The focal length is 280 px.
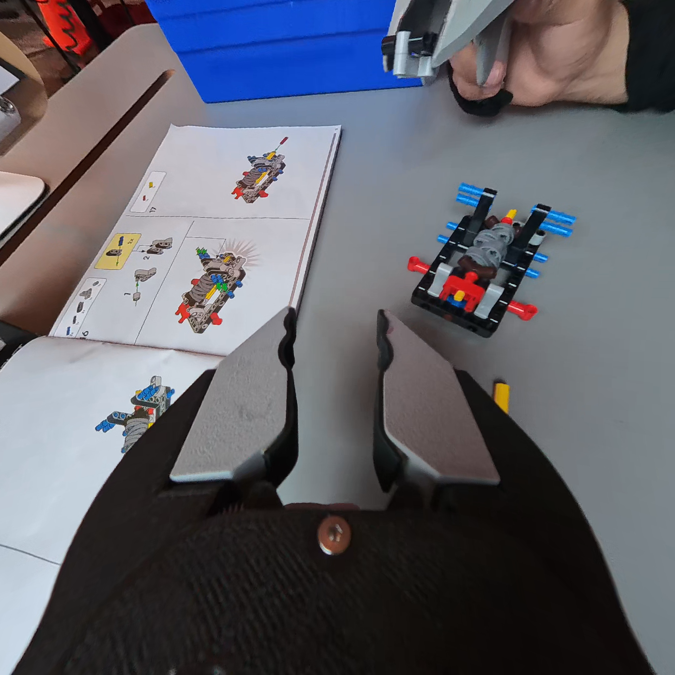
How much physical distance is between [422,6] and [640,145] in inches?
8.67

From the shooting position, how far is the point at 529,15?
18.0 centimetres

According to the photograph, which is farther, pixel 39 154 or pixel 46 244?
pixel 39 154

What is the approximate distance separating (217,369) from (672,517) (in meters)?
0.22

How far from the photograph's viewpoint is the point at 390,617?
41 millimetres

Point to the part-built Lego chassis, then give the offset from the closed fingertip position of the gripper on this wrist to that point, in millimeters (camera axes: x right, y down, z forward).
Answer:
(486, 263), offset (91, -31, 21)

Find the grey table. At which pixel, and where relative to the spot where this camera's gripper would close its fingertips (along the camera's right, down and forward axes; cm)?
(402, 164), offset (6.0, -14.5, 10.9)

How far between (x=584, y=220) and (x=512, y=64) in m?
0.14

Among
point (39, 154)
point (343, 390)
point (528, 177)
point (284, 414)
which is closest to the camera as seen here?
point (284, 414)

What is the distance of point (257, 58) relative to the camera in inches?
11.87

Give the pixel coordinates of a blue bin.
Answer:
(284, 47)

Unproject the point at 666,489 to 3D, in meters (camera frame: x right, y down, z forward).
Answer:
(0.161, 0.075, 0.139)

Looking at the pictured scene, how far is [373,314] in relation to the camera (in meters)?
0.20

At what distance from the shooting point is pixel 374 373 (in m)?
0.18

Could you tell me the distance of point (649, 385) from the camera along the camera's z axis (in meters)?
0.16

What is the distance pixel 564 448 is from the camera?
0.15 meters

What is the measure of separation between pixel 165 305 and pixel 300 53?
297 mm

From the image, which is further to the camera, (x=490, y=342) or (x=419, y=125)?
(x=419, y=125)

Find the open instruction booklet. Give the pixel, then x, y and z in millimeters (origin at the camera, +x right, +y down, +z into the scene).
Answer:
(219,237), at (-101, -86, 243)

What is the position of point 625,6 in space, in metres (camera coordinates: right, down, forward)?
(0.210, -0.241, 0.207)

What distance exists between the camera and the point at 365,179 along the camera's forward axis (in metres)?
0.26
